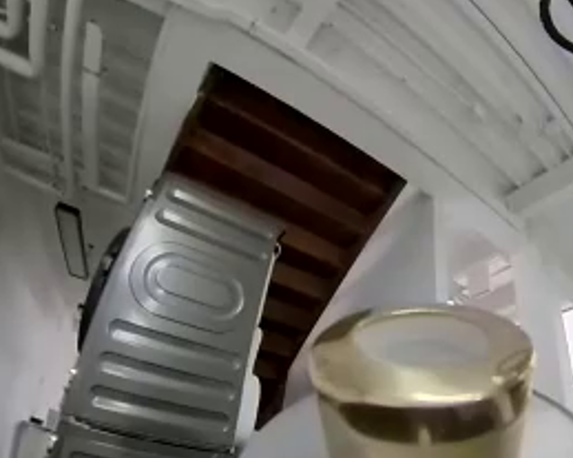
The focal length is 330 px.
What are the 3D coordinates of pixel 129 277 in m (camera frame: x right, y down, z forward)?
(-0.476, 0.129, 1.042)

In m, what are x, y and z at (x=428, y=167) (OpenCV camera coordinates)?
(0.764, -0.376, 1.787)

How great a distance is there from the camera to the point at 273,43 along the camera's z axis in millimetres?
1500

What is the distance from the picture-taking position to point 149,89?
5.988 feet

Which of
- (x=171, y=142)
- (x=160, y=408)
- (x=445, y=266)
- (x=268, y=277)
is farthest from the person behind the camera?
(x=171, y=142)

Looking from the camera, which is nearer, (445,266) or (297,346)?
(445,266)

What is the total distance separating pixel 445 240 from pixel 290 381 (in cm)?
168.8

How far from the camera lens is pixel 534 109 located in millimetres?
1515

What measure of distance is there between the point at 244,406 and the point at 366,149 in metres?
1.409

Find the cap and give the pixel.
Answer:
[421, 408]

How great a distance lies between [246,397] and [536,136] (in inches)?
80.08

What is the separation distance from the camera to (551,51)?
1.254m

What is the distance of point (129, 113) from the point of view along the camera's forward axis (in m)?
2.293

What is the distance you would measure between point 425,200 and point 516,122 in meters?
0.727

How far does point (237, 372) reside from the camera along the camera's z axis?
102.1 cm

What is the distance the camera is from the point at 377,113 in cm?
163.9

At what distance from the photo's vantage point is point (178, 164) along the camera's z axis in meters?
2.054

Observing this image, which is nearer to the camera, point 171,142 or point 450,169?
point 450,169
